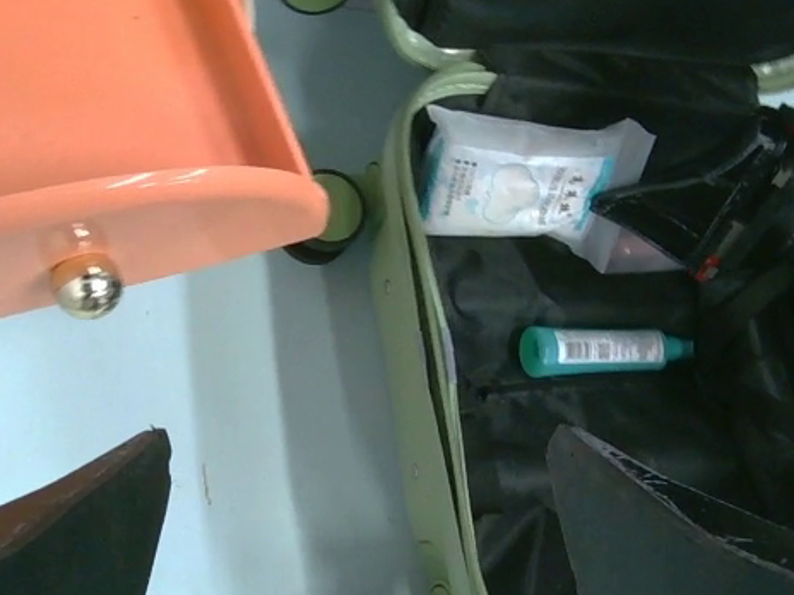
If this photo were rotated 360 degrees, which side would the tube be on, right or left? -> right
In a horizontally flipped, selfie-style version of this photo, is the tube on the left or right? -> left
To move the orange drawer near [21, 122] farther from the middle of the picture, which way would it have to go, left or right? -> left
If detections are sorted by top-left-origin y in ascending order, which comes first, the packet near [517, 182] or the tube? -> the packet
